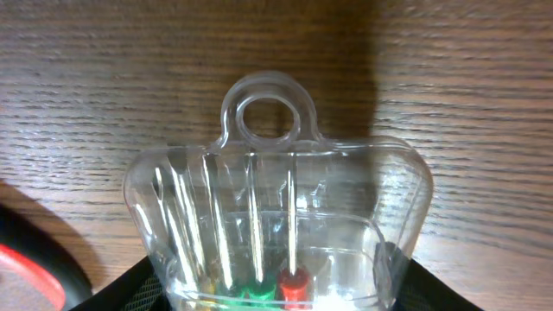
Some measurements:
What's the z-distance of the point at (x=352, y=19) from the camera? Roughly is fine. The point at (x=352, y=19) sits 7 cm from the camera.
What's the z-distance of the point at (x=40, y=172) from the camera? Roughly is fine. The z-distance from the camera to the point at (x=40, y=172) is 10 cm.
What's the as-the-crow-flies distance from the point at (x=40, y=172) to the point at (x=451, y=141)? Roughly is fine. The point at (x=40, y=172) and the point at (x=451, y=141) are 14 cm apart.
